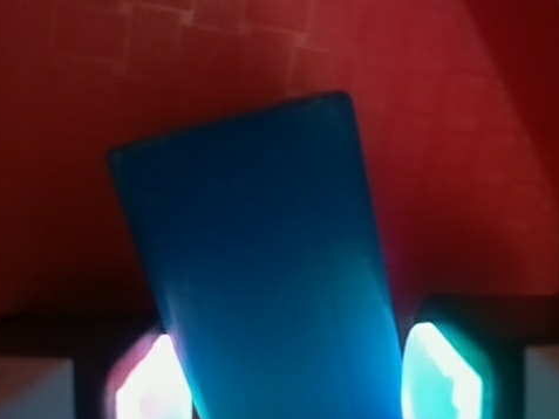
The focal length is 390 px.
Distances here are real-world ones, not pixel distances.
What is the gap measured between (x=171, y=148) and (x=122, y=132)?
21mm

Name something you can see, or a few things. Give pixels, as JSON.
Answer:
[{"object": "textured orange-red plastic tray", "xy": [161, 11]}]

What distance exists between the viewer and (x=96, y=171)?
0.08 m

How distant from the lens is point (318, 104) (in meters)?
0.06

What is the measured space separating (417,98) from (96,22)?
2.56 inches

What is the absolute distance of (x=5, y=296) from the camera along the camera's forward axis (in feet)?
0.26

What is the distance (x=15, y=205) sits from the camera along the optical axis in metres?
0.08

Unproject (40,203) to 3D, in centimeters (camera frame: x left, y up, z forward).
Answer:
(4.8, 0.1, 7.6)

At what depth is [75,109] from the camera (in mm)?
73

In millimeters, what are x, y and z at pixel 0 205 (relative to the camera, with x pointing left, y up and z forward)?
(56, 1, 75)

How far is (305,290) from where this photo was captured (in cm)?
6.6

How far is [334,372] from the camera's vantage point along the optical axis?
7.0cm

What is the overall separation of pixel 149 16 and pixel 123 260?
0.160ft

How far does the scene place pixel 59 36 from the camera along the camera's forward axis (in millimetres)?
70
